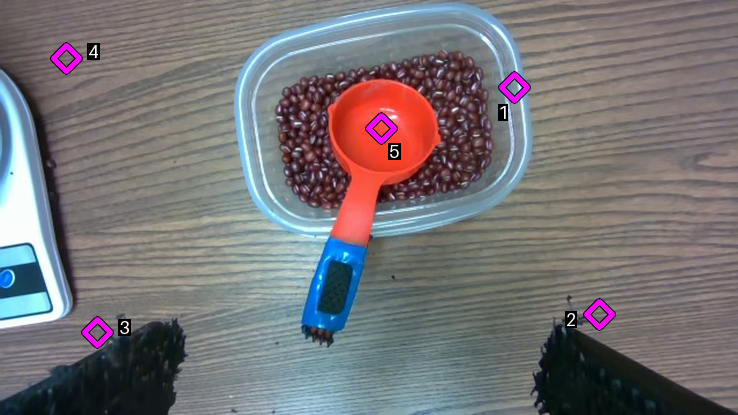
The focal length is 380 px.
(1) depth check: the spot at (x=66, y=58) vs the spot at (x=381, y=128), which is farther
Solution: spot at (x=66, y=58)
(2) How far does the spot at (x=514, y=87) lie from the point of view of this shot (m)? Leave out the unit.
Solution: 0.199
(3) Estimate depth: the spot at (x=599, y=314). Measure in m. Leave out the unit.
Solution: 0.271
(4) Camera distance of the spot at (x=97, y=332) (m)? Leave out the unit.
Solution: 0.296
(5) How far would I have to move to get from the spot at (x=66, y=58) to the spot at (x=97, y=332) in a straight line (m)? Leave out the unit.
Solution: 0.218
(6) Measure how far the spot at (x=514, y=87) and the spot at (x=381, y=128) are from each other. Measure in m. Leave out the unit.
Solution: 0.082
